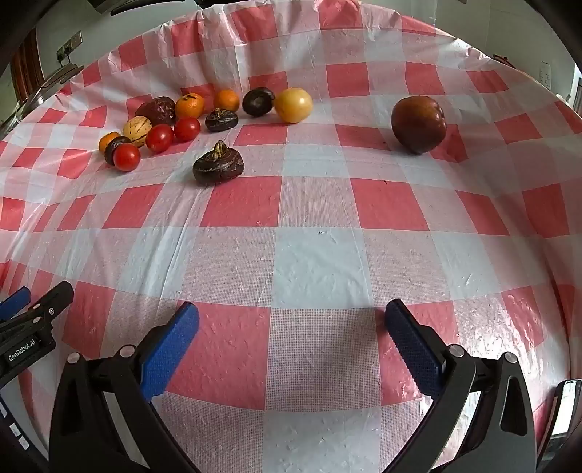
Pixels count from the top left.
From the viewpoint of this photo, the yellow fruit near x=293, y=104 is 0.222 m away.
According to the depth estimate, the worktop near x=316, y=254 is 0.136 m from the camera.
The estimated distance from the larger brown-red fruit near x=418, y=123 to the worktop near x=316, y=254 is 0.171 m.
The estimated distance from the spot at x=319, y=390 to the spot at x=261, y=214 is 0.118 m.
